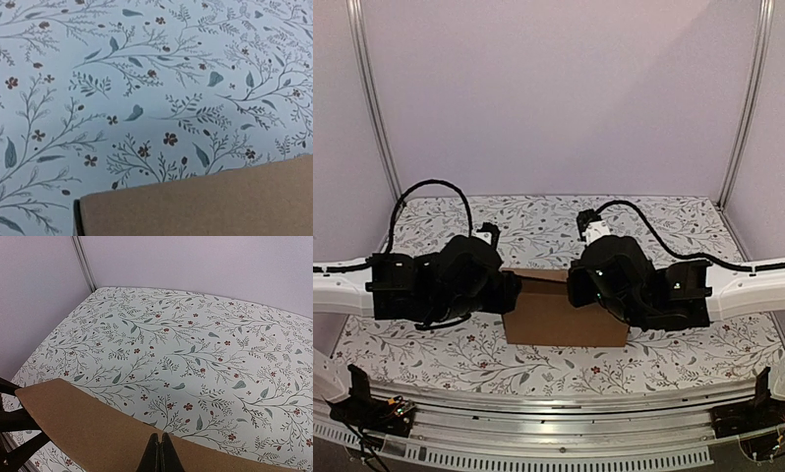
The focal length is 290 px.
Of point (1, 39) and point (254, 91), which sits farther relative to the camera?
point (254, 91)

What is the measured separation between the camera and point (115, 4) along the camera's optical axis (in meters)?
0.427

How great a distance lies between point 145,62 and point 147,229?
0.305 m

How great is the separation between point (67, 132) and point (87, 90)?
0.199 ft

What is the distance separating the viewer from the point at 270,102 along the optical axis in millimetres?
404

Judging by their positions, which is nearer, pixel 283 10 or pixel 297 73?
pixel 297 73

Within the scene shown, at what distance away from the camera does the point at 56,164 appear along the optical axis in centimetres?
28.0

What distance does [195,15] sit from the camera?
463 millimetres

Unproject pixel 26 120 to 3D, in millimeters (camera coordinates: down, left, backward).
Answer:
(1, 142, -296)

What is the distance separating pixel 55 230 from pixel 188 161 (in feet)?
0.528

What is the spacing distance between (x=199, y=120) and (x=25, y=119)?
0.671 ft

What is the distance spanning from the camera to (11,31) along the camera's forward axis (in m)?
0.354

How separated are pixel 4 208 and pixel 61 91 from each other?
146 millimetres

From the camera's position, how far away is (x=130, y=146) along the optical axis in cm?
31.1

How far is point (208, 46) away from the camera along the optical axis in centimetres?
42.9

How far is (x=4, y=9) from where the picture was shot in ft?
1.221

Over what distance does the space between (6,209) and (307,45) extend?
57.8cm

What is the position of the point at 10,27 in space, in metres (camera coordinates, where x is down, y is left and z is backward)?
(-0.128, 0.200, -0.355)

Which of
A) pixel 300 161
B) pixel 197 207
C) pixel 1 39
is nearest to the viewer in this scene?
pixel 197 207

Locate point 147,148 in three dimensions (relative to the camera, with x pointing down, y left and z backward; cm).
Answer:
(3.3, 0.9, -31.6)

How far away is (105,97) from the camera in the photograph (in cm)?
33.5

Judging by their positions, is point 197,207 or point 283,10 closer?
point 197,207

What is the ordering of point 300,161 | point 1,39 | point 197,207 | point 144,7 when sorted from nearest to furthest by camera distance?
1. point 197,207
2. point 300,161
3. point 1,39
4. point 144,7
